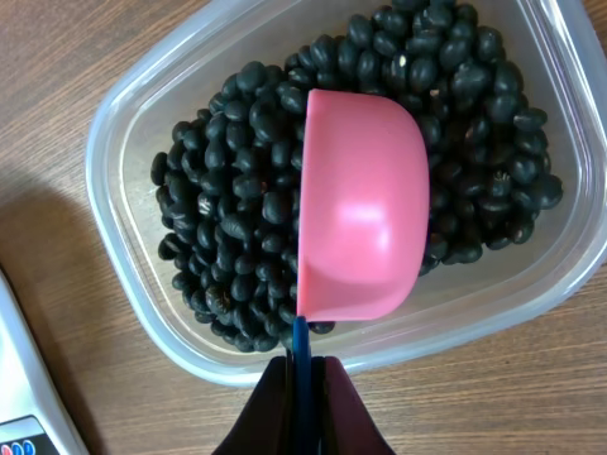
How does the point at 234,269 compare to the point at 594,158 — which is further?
the point at 234,269

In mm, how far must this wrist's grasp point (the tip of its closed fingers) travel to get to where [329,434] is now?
34

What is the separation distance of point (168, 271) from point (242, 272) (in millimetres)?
35

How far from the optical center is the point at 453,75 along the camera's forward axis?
0.128m

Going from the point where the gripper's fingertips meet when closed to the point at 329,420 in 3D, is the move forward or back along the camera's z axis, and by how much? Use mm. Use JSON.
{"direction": "back", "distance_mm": 30}

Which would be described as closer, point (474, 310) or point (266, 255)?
point (474, 310)

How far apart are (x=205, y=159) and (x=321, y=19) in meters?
0.063

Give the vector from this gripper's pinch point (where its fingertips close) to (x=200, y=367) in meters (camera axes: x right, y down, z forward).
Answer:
(-0.038, 0.016, 0.053)

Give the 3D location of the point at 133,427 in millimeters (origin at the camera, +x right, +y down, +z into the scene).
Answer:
(-115, 136, 277)

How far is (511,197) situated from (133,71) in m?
0.129

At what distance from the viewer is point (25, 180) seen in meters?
0.267

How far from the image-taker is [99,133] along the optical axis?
0.472 feet

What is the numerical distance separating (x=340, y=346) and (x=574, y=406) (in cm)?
12.2

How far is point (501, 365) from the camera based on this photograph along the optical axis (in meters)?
0.184

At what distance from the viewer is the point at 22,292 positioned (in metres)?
0.289

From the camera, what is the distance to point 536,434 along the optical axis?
0.604 feet

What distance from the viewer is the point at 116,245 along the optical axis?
15.3cm

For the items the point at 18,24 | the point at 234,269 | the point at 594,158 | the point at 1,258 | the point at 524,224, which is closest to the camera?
the point at 594,158

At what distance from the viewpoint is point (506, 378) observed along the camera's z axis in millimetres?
184

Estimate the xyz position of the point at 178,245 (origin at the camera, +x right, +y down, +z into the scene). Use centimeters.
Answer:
(-4.9, 0.7, 16.0)

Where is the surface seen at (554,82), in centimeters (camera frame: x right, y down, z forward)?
(6.2, -3.6, 10.0)

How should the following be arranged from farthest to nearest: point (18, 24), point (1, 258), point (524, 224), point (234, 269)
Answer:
point (1, 258) → point (18, 24) → point (234, 269) → point (524, 224)

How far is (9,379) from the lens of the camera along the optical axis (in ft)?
0.900

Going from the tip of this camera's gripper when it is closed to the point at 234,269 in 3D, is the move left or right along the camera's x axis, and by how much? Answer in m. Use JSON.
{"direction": "left", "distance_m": 0.025}

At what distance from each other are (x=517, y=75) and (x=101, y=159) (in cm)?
14.1

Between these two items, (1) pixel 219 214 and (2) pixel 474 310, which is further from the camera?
(1) pixel 219 214
